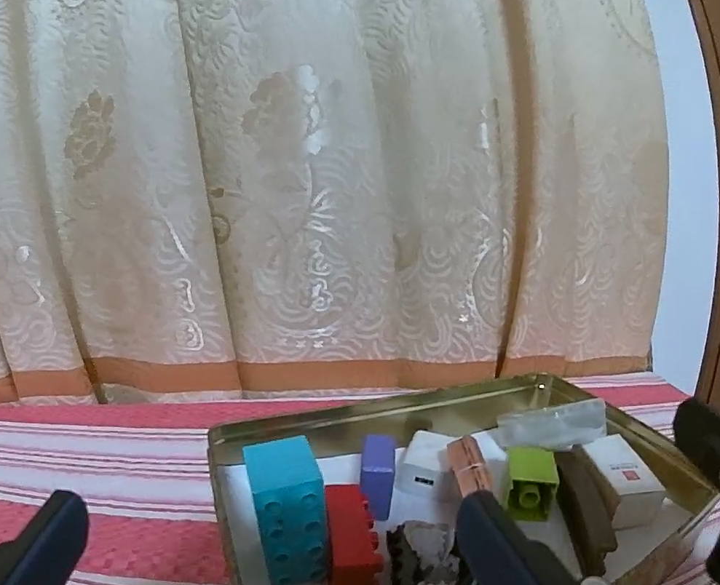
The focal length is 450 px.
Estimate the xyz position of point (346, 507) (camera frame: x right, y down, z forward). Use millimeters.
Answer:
(-4, 107, 206)

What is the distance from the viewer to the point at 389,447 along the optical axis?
253 mm

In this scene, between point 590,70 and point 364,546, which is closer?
point 364,546

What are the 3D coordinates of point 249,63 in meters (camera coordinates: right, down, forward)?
(-0.086, -0.207, 0.350)

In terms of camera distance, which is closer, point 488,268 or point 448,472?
point 448,472

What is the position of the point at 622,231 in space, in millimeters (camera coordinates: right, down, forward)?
(308, -82, 452)

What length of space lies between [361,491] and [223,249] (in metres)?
0.25

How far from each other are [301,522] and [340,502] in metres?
0.04

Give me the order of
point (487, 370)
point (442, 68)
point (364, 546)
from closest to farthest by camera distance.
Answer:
1. point (364, 546)
2. point (442, 68)
3. point (487, 370)

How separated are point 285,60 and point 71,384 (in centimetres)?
36.7

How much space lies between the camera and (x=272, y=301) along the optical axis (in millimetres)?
401

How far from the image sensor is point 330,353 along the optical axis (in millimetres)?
423

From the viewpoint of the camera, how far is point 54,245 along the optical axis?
0.35 meters

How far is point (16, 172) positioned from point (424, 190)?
37.6 centimetres

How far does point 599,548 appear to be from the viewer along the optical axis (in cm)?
18.1

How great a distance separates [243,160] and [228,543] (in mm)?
314

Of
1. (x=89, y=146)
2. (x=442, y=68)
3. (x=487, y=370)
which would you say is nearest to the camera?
(x=89, y=146)

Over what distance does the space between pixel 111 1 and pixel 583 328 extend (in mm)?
588

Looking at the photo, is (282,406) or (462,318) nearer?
(282,406)

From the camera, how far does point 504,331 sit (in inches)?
18.04

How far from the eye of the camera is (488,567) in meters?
0.08

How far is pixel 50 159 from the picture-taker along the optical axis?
0.35 metres

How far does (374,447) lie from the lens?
0.25 metres
